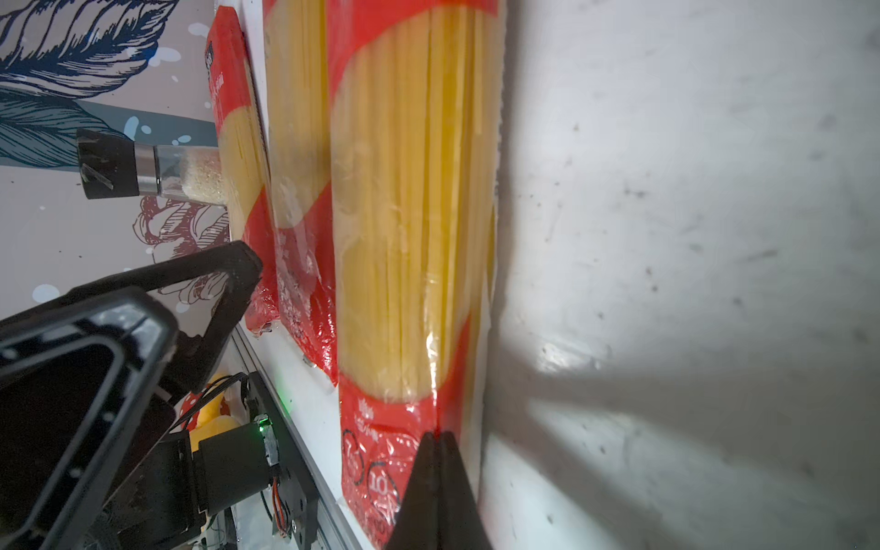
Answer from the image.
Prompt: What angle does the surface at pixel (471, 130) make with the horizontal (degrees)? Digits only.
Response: 63

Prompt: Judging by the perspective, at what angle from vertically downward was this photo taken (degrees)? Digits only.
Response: 47

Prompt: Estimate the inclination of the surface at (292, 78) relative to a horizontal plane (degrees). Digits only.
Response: 4

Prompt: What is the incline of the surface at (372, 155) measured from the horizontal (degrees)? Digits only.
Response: 7

